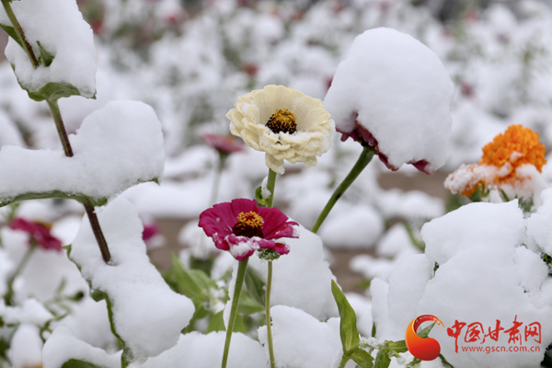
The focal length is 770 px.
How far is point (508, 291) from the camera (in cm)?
41.6
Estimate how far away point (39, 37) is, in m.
0.418
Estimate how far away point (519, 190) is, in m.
0.532
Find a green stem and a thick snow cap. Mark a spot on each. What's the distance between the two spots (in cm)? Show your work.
Green stem: at (87, 207), depth ≈ 45.4 cm
Thick snow cap: at (394, 99), depth ≈ 46.1 cm
Offset across the image ≈ 19.3 cm
Depth offset = 46.1 - 45.4 = 0.7 cm
Straight-line distance = √(offset across the image² + depth offset²) = √(19.3² + 0.7²) = 19.3 cm
